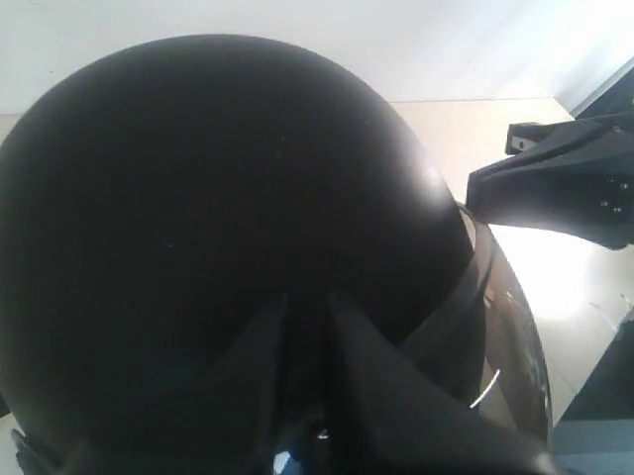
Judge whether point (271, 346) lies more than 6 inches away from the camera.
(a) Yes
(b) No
b
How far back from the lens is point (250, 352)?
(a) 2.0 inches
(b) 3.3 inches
b
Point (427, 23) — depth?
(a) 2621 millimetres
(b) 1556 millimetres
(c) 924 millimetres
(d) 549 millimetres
c
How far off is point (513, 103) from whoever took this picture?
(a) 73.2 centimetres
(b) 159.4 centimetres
b
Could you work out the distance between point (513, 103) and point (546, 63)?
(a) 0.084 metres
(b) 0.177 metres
b
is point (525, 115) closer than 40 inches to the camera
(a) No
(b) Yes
a
